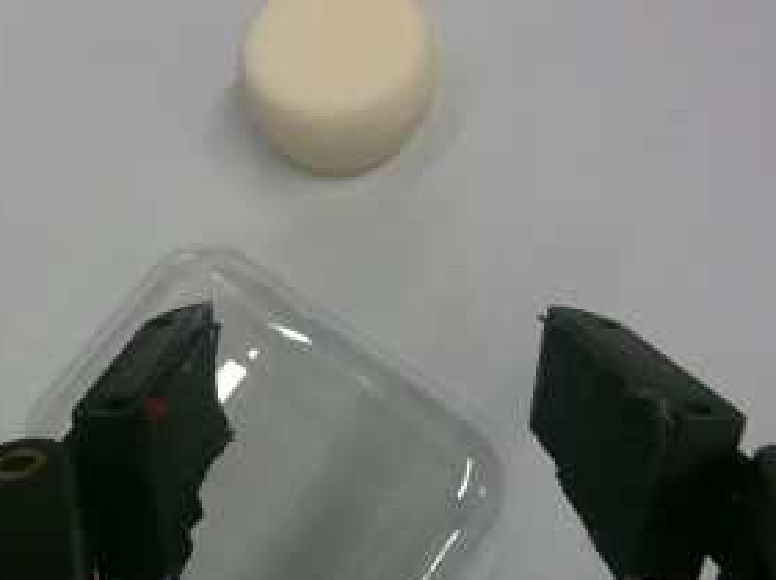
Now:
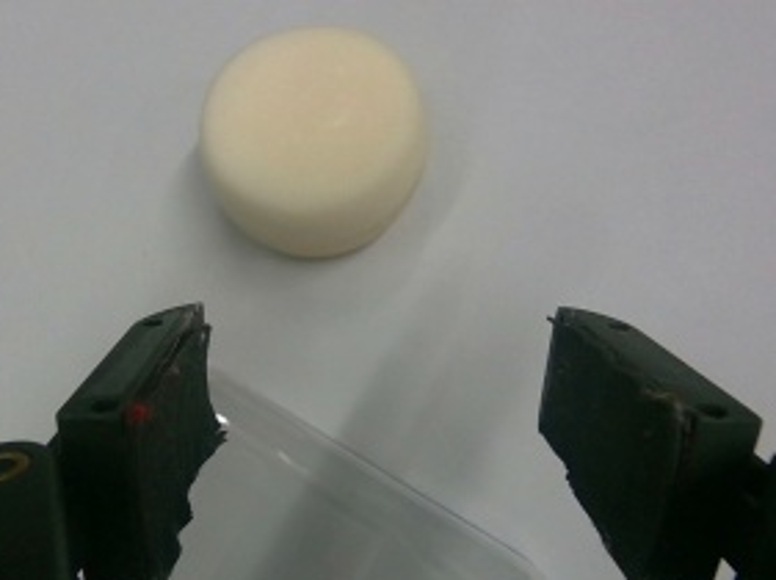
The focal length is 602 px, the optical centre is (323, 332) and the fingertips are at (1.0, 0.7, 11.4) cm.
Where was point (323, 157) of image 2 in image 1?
[346, 76]
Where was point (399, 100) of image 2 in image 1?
[414, 34]
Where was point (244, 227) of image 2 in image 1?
[275, 146]
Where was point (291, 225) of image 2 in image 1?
[315, 143]
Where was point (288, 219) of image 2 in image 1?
[313, 139]
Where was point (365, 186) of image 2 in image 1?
[380, 106]
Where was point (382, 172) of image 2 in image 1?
[394, 93]
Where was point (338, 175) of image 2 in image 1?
[357, 91]
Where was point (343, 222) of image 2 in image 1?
[361, 140]
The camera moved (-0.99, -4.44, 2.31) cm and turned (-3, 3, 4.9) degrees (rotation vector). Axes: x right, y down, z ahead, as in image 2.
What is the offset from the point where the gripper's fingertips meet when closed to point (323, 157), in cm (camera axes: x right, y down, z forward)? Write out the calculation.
Same point in image 1: (346, 76)
Lens distortion: small
Corrected for the turn = (346, 76) rotated by (3, -3, -4.9) degrees = (291, 38)
Disparity in y = 38 - 157 = -119 px
Pixels from centre = 38 - 332 = -294 px
Depth = (focal length * move down - pixels from centre * move ahead) / disparity = (602 * (-4.44) - (-294) * 2.31) / (-119) = (-2672.88 - (-679.14)) / (-119) = -1993.74 / (-119) = 16.8 cm
Right of the camera = (x - centre x) * depth / focal length = (323 - 323) * 16.8 / 602 = 0.0 cm
Down from the camera = (y - centre y) * depth / focal length = (157 - 332) * 16.8 / 602 = -4.9 cm
From the fingertips = (right, down, depth) - fingertips = (0.0, -4.9, 16.8) - (1.0, 0.7, 11.4) = (-1.0, -5.6, 5.4) cm
Between the fingers? no
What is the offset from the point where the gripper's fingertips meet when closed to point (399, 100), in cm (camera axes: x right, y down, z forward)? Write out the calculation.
Same point in image 1: (414, 34)
Lens distortion: small
Corrected for the turn = (414, 34) rotated by (3, -3, -4.9) degrees = (356, -10)
Disparity in y = -10 - 100 = -110 px
Pixels from centre = -10 - 332 = -342 px
Depth = (focal length * move down - pixels from centre * move ahead) / disparity = (602 * (-4.44) - (-342) * 2.31) / (-110) = (-2672.88 - (-790.02)) / (-110) = -1882.86 / (-110) = 17.1 cm
Right of the camera = (x - centre x) * depth / focal length = (399 - 323) * 17.1 / 602 = 2.2 cm
Down from the camera = (y - centre y) * depth / focal length = (100 - 332) * 17.1 / 602 = -6.6 cm
From the fingertips = (right, down, depth) - fingertips = (2.2, -6.6, 17.1) - (1.0, 0.7, 11.4) = (1.2, -7.3, 5.7) cm
Between the fingers? no
